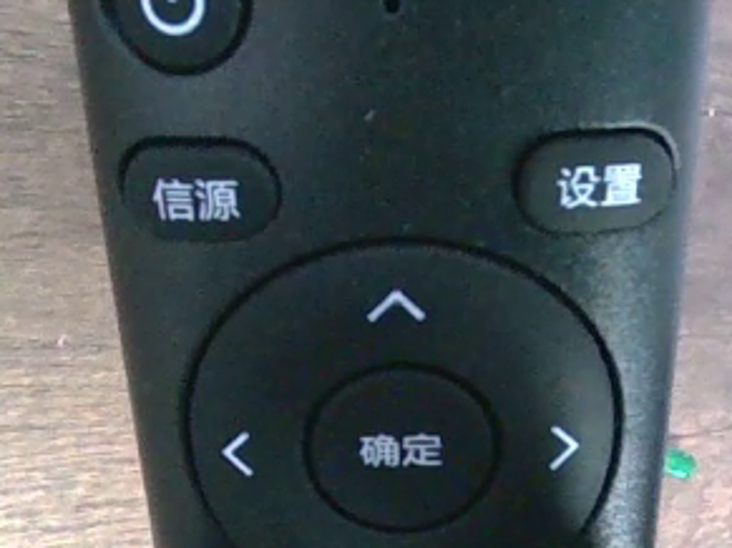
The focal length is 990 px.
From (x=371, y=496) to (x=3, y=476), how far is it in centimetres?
16.2

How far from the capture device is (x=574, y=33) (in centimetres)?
6.2

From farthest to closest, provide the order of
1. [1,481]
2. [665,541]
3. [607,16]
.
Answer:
[665,541]
[1,481]
[607,16]

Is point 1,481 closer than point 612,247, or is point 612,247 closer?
point 612,247

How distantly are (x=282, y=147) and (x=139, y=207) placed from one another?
0.011m

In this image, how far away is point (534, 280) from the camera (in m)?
0.067

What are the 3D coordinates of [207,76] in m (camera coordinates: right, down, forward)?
(-0.010, -0.012, 0.064)

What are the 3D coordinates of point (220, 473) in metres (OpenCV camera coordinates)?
(-0.011, 0.015, 0.073)

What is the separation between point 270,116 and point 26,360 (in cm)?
16.6

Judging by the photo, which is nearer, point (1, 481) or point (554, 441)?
point (554, 441)

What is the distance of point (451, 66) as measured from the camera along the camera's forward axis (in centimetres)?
6.3

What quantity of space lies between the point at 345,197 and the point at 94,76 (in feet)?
0.059

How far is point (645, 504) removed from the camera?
0.248 ft

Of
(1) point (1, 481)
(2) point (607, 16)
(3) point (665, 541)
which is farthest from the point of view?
(3) point (665, 541)

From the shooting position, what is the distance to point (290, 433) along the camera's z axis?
0.071 m

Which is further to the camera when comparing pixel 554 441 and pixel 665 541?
pixel 665 541

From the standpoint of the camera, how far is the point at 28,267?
21.2 cm

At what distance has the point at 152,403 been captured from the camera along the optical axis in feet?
0.240

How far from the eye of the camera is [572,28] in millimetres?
62

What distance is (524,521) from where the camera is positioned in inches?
2.86

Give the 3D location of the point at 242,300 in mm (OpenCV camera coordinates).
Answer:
(-8, 2, 68)

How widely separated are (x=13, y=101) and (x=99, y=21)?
15.6 cm

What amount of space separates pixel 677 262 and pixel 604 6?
0.020 metres
